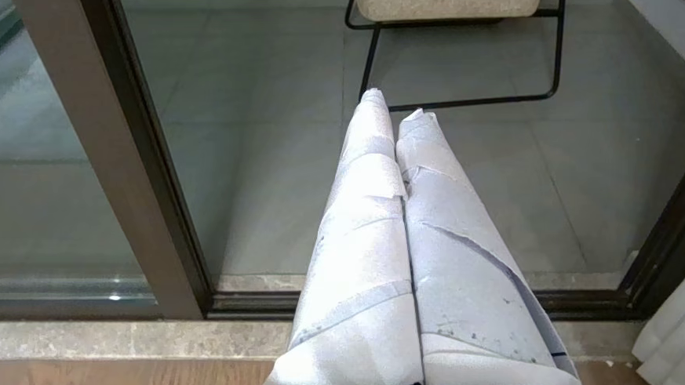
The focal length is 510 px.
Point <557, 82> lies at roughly 162 cm from the camera.
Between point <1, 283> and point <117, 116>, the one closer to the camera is point <117, 116>.
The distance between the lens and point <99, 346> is 105 cm.
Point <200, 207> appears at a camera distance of 139 cm.
